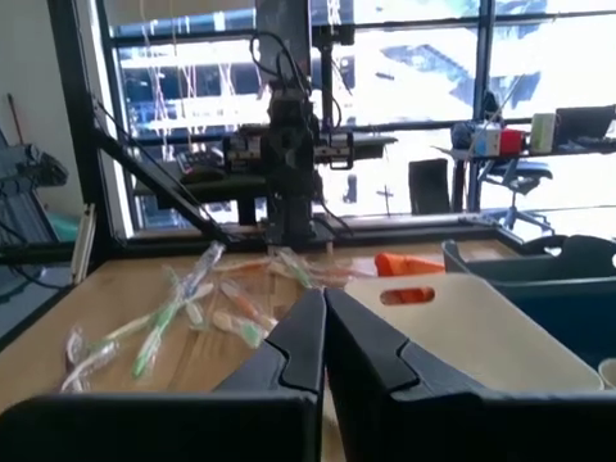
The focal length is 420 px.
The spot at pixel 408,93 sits 3.60m from the camera.
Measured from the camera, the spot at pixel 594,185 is 3.70m away.
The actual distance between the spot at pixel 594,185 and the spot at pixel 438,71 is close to 1.68m.
